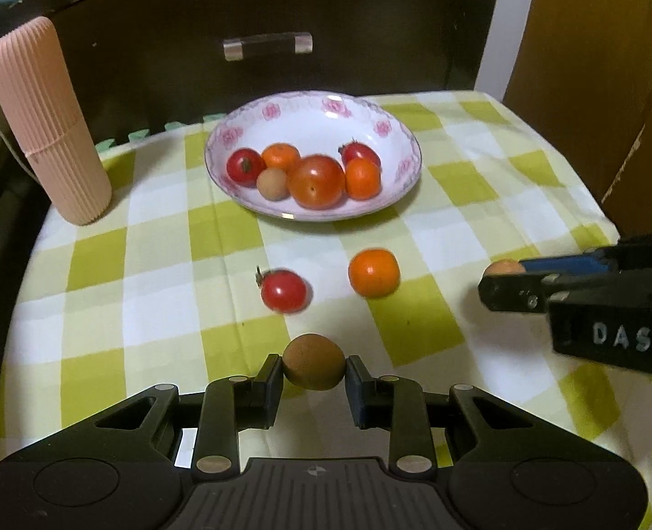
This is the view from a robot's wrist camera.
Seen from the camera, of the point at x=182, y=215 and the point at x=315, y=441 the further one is the point at x=182, y=215.
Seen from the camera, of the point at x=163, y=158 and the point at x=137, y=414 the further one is the point at x=163, y=158.
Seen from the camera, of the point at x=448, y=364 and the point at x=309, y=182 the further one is the point at x=309, y=182.
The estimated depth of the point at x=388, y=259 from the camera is 219 mm.
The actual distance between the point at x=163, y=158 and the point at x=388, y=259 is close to 249 mm.
